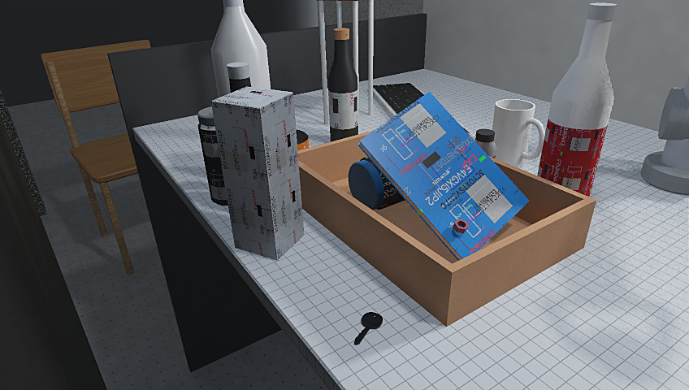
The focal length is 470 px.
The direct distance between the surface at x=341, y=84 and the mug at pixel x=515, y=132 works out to 33.7 centimeters.
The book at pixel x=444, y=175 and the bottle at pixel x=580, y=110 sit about 19.4 centimeters from each other.
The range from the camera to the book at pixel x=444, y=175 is 63.9 centimeters.
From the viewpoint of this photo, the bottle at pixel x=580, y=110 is 61.3 centimeters away.
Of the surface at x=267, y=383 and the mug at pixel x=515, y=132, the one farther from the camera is the surface at x=267, y=383.
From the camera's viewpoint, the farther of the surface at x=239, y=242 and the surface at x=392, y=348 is the surface at x=239, y=242.
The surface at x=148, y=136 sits 106.7 centimeters from the camera.
